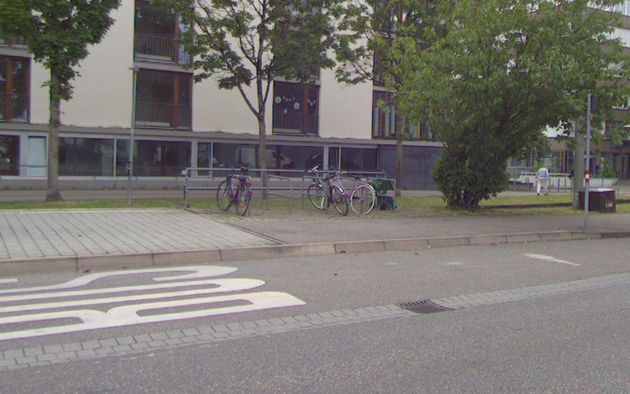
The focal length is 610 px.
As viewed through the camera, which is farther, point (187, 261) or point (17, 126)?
point (17, 126)

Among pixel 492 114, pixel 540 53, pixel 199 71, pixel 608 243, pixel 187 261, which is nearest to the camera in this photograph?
pixel 187 261

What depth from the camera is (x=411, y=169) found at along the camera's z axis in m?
31.2

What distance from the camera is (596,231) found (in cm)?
1356

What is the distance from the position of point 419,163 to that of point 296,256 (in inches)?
918

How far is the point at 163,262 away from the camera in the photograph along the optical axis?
27.3 ft

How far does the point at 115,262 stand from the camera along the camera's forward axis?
26.6ft

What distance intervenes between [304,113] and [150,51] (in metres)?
7.86

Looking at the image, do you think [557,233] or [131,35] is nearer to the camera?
[557,233]

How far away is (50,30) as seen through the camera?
54.5 ft

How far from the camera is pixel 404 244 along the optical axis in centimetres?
1054

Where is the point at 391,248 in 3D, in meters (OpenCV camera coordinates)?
(1.26, 0.82, 10.19)

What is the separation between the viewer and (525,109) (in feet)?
53.1

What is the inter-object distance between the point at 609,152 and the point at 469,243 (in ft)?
210

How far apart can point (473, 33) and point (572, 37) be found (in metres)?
5.05

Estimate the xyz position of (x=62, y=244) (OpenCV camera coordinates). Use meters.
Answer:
(-3.49, 0.63, 8.42)

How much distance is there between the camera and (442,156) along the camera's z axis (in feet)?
54.7

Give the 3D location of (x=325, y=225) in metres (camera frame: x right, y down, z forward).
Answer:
(0.20, 0.49, 11.46)

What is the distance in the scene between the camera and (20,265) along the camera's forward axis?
24.5 ft

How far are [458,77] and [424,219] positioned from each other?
322cm

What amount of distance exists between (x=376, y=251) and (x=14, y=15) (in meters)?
12.1

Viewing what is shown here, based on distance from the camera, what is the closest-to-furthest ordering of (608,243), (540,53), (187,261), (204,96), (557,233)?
(187,261), (608,243), (557,233), (540,53), (204,96)

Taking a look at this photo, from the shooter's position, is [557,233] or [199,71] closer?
[557,233]
